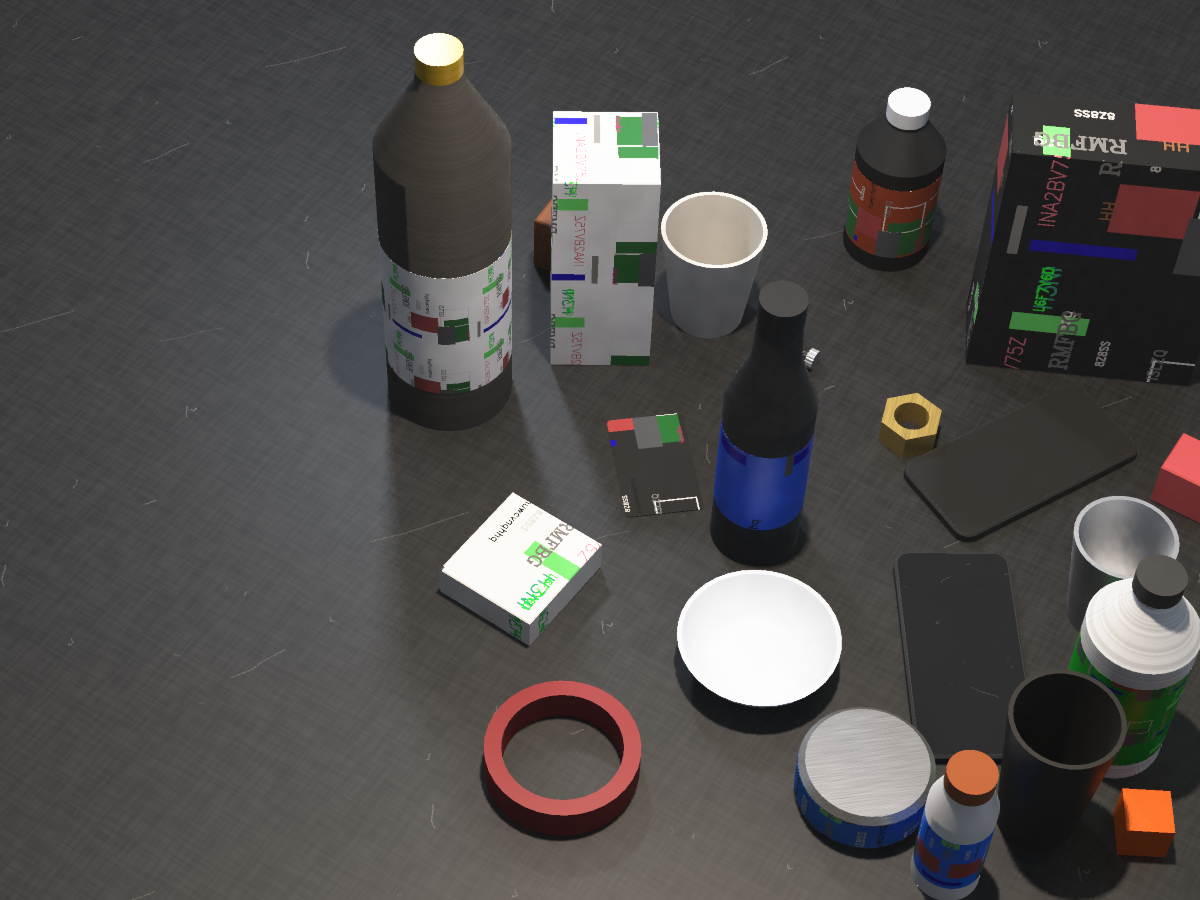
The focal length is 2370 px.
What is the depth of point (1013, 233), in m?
1.602
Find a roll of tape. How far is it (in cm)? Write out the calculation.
Pixel: (570, 810)
Edges: (484, 758), (640, 758)
Apparent size = 640 - 484 = 156 px
True size ~ 9.6 cm
Depth = focal length * true size / apparent size = 2370 * 9.6 / 156 = 145.8 cm
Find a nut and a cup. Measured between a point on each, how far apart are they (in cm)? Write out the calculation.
Nut: at (911, 413), depth ~ 166.6 cm
Cup: at (1061, 734), depth ~ 144.3 cm
Gap in the image plane ~ 20.8 cm
Depth gap = 166.6 - 144.3 = 22.3 cm
Distance = sqrt(gap in the image plane**2 + depth gap**2) = sqrt(20.8**2 + 22.3**2) = 30.5 cm
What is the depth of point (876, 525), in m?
1.614
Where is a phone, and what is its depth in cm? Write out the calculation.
Pixel: (959, 648)
Edges: (904, 663), (1022, 649)
Apparent size = sqrt((1022 - 904)**2 + (663 - 649)**2) = 119 px
True size ~ 7.8 cm
Depth = focal length * true size / apparent size = 2370 * 7.8 / 119 = 155.3 cm
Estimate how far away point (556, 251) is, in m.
1.606
